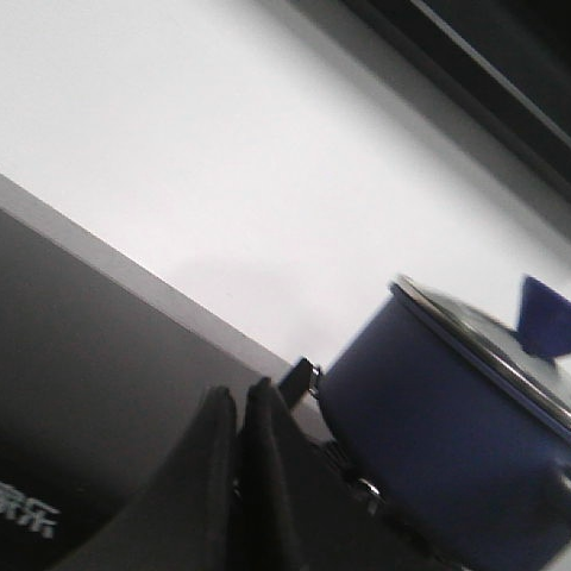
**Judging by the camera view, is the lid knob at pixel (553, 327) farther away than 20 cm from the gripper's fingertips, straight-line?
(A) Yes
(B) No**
A

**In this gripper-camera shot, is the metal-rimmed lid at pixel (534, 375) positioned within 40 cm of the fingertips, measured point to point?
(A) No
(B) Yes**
B

